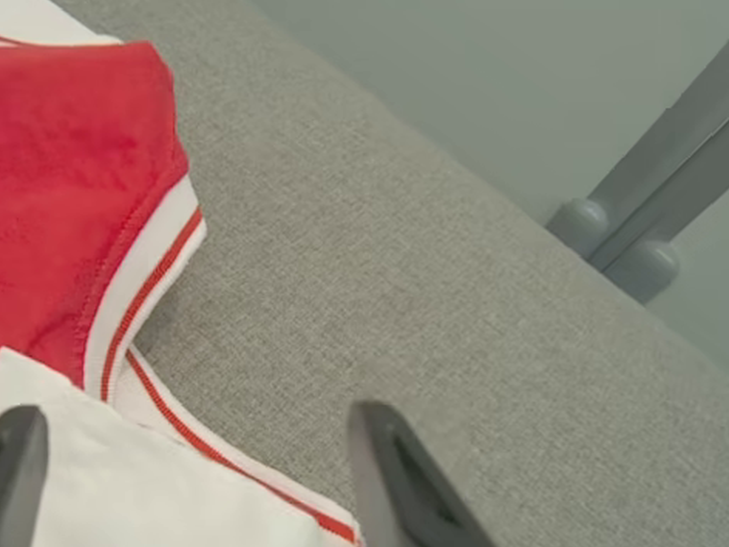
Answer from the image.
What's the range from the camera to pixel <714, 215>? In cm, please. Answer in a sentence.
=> Pixel <714, 215> sits 58.2 centimeters from the camera.
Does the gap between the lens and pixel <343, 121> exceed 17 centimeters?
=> yes
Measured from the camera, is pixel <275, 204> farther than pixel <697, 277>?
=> no
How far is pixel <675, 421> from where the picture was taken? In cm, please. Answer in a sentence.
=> The range from the camera to pixel <675, 421> is 29.7 centimeters.
